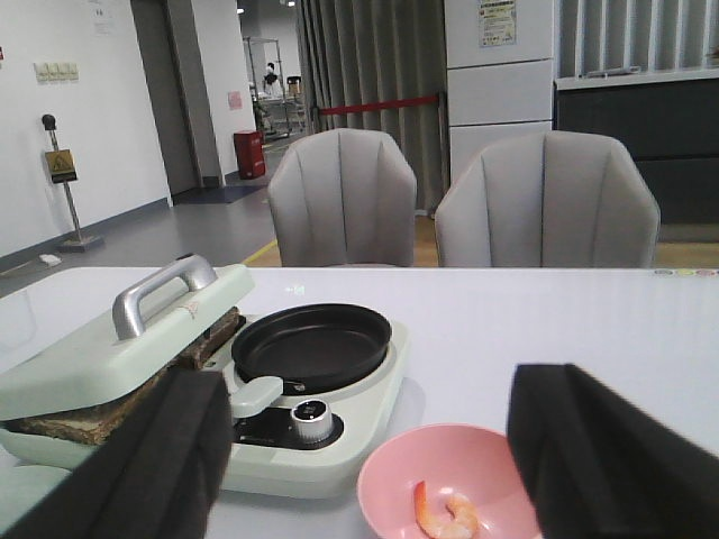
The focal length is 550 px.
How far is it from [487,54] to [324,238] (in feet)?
5.997

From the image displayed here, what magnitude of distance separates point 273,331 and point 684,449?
1.845 ft

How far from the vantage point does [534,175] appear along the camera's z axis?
134.4cm

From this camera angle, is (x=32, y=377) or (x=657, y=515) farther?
(x=32, y=377)

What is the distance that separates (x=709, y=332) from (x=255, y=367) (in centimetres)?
52.9

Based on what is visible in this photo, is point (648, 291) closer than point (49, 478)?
No

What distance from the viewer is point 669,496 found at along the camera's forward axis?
67 mm

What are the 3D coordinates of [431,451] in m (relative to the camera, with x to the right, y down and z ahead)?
(0.059, 0.152, 0.432)

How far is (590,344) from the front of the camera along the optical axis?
66.1cm

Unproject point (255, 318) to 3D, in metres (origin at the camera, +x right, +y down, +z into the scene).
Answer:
(-0.123, 0.076, 0.675)

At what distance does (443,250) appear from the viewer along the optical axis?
1.321m

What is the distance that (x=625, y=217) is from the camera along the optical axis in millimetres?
1194

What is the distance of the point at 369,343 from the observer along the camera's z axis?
585 millimetres

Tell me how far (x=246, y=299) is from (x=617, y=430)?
33.31 inches

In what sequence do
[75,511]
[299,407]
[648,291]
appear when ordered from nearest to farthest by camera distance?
1. [75,511]
2. [299,407]
3. [648,291]

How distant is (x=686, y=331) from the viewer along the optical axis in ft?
2.189

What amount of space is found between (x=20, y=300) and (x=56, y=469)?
2.031 feet

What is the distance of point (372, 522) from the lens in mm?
350

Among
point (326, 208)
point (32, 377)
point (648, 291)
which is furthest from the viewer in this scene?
point (326, 208)

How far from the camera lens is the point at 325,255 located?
1.921m

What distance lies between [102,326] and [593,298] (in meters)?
0.628

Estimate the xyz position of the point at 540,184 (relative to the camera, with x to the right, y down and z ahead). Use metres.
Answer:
(0.446, -0.173, 1.342)

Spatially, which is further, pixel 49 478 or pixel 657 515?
pixel 49 478
